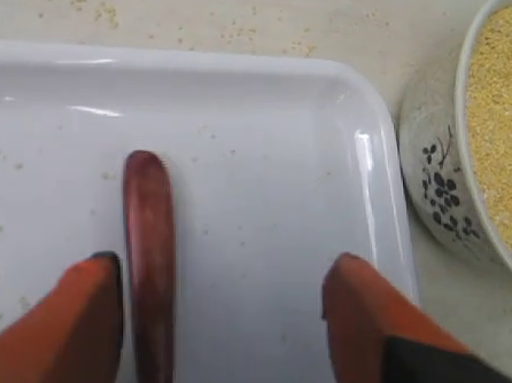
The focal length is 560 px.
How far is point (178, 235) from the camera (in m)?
0.183
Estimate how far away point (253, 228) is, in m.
0.199
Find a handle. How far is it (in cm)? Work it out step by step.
Pixel: (148, 273)
Edges: (130, 298), (174, 296)
Apparent size = √((174 - 130)² + (298 - 296)²) = 44 px
Real size ≈ 1.3 cm
Distance = focal length × real size / apparent size = 560 × 1.3 / 44 = 16.5 cm
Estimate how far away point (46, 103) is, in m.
0.166
